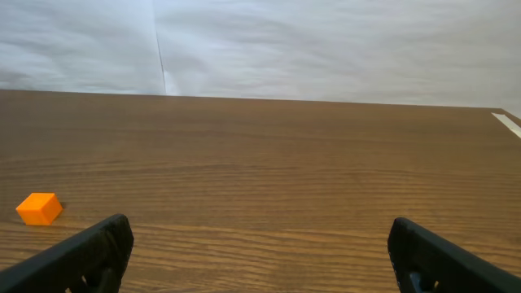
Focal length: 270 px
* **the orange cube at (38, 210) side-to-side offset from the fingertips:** left by 25 cm
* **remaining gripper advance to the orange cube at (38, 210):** 12 cm
